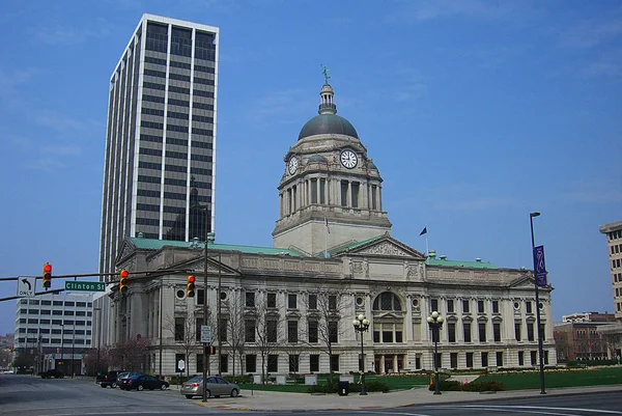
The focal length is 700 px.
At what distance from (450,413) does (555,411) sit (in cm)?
432

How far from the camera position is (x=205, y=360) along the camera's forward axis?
45781 mm

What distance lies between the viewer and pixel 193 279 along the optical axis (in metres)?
39.6

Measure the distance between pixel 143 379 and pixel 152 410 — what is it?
26.4 metres

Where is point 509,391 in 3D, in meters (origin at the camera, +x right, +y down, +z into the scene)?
(13.50, 12.48, 47.44)

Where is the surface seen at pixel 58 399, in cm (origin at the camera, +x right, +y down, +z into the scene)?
(-1642, 1248, 4538)

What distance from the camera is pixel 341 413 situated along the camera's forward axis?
32312mm

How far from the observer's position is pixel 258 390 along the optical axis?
189ft

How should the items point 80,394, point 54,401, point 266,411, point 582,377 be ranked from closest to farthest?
point 266,411 < point 54,401 < point 80,394 < point 582,377

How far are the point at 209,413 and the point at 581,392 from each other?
2353cm

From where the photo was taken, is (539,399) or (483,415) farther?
(539,399)

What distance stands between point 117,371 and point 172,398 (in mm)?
28615

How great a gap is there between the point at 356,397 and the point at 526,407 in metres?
15.5

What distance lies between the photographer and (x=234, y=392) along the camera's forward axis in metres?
50.5

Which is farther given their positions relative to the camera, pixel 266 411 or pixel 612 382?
pixel 612 382

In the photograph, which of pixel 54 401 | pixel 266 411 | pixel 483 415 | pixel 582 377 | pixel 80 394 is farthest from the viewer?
pixel 582 377

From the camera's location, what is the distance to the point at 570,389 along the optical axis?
46.0 metres

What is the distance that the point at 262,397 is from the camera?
48.1 m

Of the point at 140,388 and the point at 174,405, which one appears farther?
the point at 140,388

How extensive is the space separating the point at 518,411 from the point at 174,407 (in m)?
18.8

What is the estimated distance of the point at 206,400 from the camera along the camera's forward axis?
44531mm

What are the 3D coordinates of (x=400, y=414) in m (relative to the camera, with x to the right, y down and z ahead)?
(3.92, 9.02, 30.48)

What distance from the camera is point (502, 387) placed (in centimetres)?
4772
